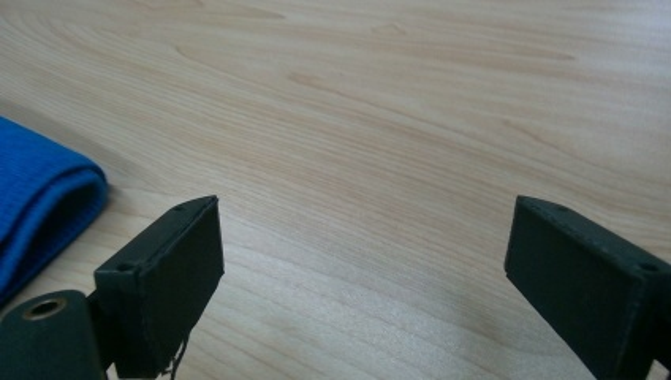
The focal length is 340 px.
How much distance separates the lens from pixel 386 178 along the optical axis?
0.501ft

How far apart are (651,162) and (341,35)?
0.170 metres

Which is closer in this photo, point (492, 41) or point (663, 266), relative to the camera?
point (663, 266)

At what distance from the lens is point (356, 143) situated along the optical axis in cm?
16.6

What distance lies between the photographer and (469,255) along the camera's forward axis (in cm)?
12.9

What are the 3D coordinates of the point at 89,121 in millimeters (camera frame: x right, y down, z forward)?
(-142, -41, 198)

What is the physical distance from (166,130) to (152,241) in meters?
0.134

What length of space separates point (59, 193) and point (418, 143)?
0.154 metres

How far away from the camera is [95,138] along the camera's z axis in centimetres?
18.9

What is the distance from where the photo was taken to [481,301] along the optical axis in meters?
0.120

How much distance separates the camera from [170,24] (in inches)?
9.68

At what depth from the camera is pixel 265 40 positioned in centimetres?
22.2

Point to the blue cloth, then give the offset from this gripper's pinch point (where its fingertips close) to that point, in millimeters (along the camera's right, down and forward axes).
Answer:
(38, 200), offset (-126, -5, 22)

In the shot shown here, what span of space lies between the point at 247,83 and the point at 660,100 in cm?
20.7

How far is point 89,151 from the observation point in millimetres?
184

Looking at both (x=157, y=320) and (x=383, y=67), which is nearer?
(x=157, y=320)

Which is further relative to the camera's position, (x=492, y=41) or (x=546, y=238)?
(x=492, y=41)

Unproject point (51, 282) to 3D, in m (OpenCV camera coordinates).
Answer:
(-0.119, 0.039, 0.144)
